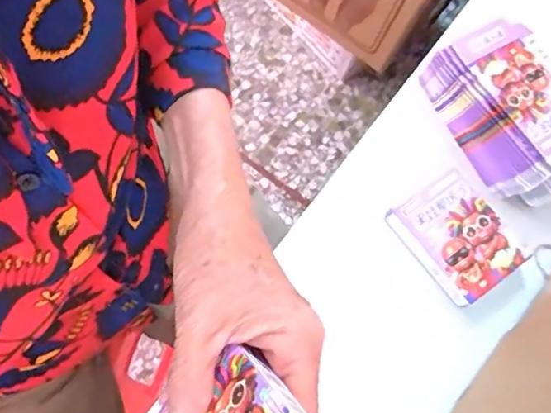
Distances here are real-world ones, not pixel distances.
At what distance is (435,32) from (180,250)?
3.725 ft

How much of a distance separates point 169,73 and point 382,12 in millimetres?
713

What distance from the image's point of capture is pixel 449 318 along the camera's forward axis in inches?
18.50

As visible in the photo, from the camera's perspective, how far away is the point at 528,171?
1.445 feet

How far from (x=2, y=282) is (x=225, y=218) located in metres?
0.126

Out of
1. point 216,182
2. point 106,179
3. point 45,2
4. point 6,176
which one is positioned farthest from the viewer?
point 106,179

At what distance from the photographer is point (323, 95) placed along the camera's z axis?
47.62 inches

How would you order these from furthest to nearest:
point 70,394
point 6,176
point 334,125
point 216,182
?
1. point 334,125
2. point 70,394
3. point 216,182
4. point 6,176

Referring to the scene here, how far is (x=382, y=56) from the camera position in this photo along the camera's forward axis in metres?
1.024

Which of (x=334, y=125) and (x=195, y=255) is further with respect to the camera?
(x=334, y=125)

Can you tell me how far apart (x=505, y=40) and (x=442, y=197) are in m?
0.140

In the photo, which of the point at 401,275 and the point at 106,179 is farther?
the point at 401,275

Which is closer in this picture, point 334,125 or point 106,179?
point 106,179

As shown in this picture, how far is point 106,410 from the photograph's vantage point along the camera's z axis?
0.527 m

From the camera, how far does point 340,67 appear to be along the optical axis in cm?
119.8

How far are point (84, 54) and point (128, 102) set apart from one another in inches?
1.80

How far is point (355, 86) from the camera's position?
1224 mm

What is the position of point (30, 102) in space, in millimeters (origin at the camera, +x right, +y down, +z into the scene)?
(-114, -48, 239)

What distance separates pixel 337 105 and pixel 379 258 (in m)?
0.731

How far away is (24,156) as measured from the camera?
0.813 feet

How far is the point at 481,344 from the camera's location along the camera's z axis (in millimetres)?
450

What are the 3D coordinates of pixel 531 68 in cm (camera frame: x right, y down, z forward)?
(20.0, -11.0, 45.5)

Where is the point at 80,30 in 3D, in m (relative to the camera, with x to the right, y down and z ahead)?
(-0.088, -0.080, 0.233)
